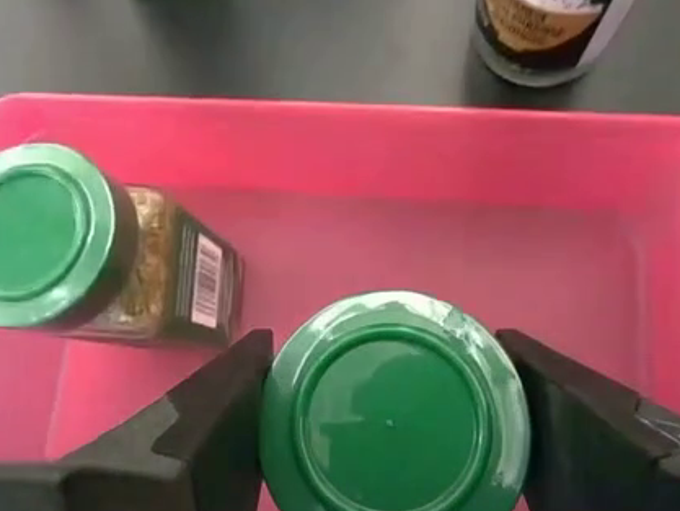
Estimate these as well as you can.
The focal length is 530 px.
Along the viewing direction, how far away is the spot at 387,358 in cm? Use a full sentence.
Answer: Looking through the camera, the spot at 387,358 is about 8.7cm away.
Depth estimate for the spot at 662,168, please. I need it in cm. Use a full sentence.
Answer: In this image, the depth of the spot at 662,168 is roughly 17.9cm.
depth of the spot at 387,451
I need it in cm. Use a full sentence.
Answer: The camera is separated from the spot at 387,451 by 8.4cm.
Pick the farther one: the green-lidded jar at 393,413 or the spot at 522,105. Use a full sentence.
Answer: Measured from the camera, the farther of the green-lidded jar at 393,413 and the spot at 522,105 is the spot at 522,105.
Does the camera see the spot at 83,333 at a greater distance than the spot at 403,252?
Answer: No
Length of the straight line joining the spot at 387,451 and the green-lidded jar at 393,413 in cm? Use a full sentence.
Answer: distance from the spot at 387,451 to the green-lidded jar at 393,413 is roughly 0.6cm
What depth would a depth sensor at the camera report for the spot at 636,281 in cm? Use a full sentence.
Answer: In camera coordinates, the spot at 636,281 has a depth of 21.0cm.
